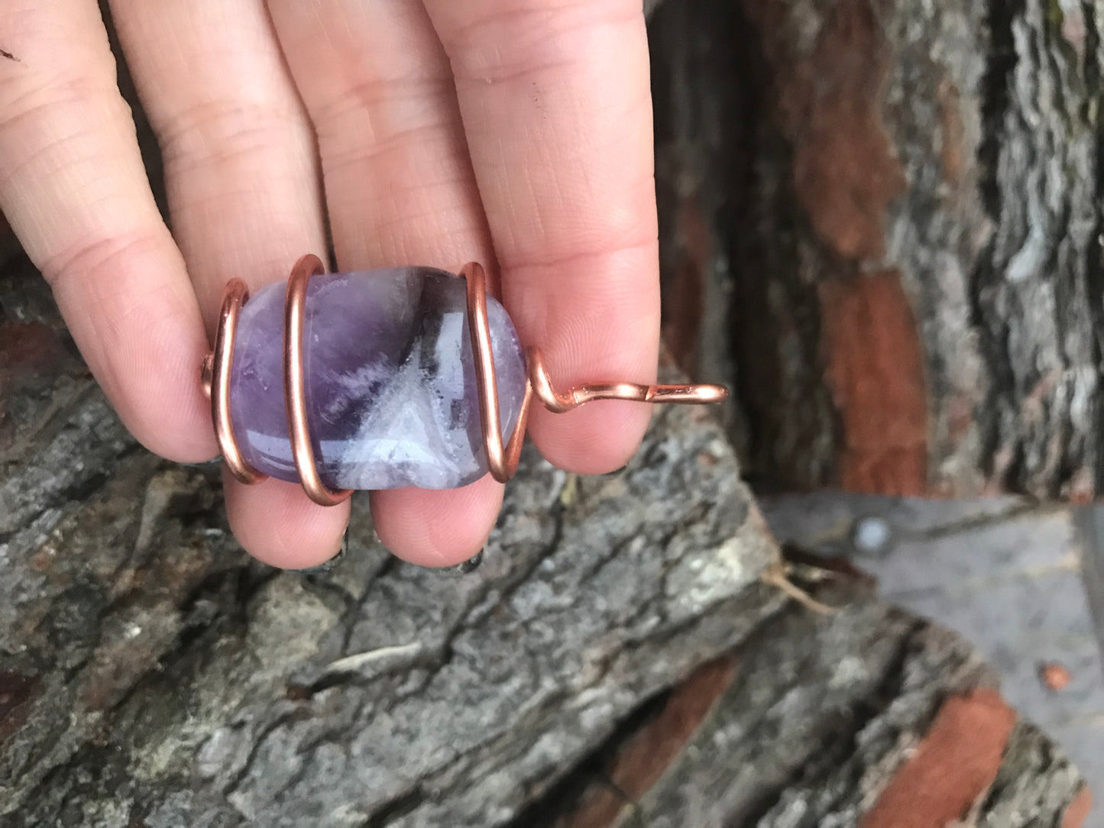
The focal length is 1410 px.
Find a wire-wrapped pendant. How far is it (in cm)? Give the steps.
Pixel: (384, 383)
Endpoints: (203, 374), (724, 392)
Size in the image = √((724 − 203)² + (392 − 374)²) = 521 px
True size ≈ 5.6 cm
Distance from the camera = focal length × true size ÷ size in the image = 1410 × 5.6 ÷ 521 = 15.2 cm
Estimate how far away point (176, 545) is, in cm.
17.1
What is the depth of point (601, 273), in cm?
16.4
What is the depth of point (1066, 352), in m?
0.20
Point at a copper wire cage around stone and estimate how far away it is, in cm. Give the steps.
Pixel: (485, 382)
Endpoints: (202, 373), (723, 396)
Size in the image = √((723 − 202)² + (396 − 373)²) = 522 px
True size ≈ 5.6 cm
Distance from the camera = focal length × true size ÷ size in the image = 1410 × 5.6 ÷ 522 = 15.1 cm
